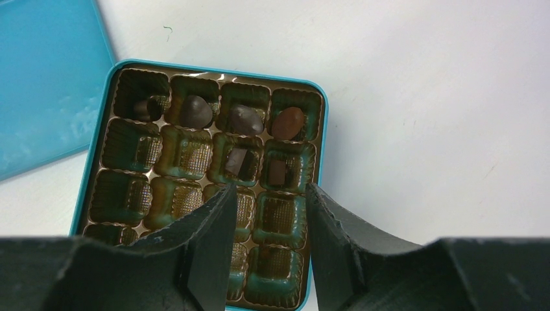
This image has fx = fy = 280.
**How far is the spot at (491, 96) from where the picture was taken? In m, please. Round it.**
Around 0.28 meters

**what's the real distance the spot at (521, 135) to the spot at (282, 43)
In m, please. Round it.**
Around 0.26 meters

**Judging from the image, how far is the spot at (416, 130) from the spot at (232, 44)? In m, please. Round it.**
Around 0.21 meters

